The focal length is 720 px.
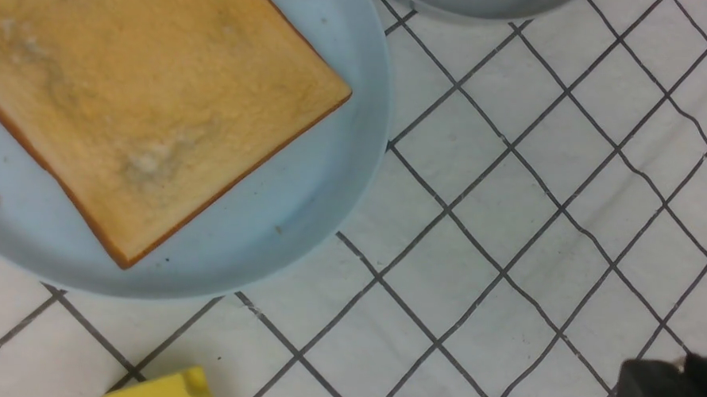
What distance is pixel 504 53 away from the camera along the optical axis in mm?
360

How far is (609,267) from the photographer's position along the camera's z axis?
34.7 centimetres

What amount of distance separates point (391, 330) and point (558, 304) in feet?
0.281

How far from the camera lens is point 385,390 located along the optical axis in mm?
300

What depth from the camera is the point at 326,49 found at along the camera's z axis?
329mm

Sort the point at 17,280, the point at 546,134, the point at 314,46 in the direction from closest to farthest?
the point at 17,280, the point at 314,46, the point at 546,134

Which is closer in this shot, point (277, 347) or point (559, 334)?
point (277, 347)

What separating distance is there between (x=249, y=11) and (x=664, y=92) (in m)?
0.226

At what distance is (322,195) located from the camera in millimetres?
309

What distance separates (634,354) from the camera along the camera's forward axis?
339 mm

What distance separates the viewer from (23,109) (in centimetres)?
26.8

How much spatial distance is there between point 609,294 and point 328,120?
16.0cm

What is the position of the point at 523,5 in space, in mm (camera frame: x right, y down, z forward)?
(87, -98, 365)

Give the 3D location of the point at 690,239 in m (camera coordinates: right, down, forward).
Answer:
(0.176, 0.021, 0.365)

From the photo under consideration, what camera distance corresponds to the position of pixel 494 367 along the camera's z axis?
1.037ft

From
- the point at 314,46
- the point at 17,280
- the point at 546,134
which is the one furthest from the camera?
the point at 546,134

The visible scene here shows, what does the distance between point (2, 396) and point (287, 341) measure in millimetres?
103

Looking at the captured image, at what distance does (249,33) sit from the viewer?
302 millimetres

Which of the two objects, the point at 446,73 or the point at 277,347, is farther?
the point at 446,73

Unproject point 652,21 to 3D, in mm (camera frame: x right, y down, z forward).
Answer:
(165, -98, 394)

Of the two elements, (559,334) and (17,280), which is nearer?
(17,280)

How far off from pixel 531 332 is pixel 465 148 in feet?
0.300

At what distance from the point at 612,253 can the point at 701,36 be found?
0.147 m
